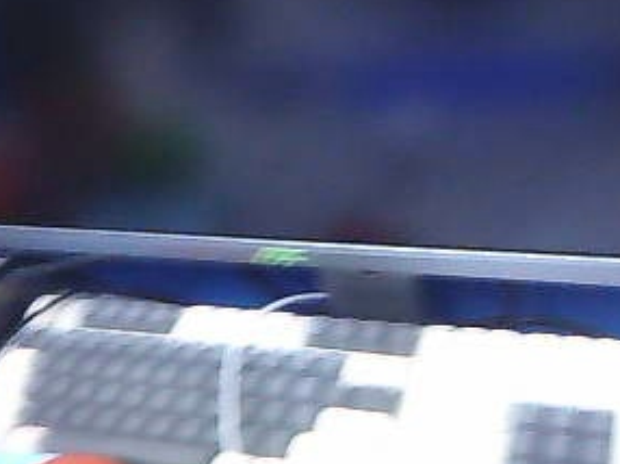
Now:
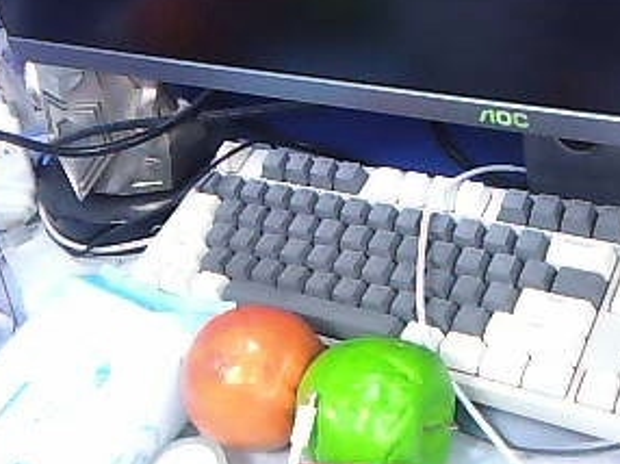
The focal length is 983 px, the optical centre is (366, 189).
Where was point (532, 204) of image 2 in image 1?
[333, 328]
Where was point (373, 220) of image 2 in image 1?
[185, 357]
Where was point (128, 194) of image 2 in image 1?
out of view
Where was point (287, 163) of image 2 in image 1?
[100, 310]
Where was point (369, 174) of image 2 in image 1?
[181, 313]
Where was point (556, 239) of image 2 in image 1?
[353, 358]
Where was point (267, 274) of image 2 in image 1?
[84, 420]
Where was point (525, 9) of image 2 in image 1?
[284, 161]
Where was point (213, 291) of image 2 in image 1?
[30, 444]
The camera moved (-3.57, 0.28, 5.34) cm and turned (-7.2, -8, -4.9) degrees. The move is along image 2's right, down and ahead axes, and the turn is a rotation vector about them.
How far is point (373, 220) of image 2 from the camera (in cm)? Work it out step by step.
Same point in image 1: (185, 357)
Lens distortion: small
With the camera's turn undone = (185, 357) rotated by (7.2, 8, 4.9) degrees = (318, 220)
Shift in x = 318 - 373 = -55 px
Pixels from centre = 318 - 366 = -48 px
Depth = (focal length * move right - pixels from centre * move ahead) / shift = (983 * (-3.57) - (-48) * 5.34) / (-55) = (-3509.31 - (-256.32)) / (-55) = -3252.99 / (-55) = 59.1 cm
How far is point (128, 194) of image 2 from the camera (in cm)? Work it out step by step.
Same point in image 1: out of view, so can't triangulate
Depth ≈ 68.9 cm
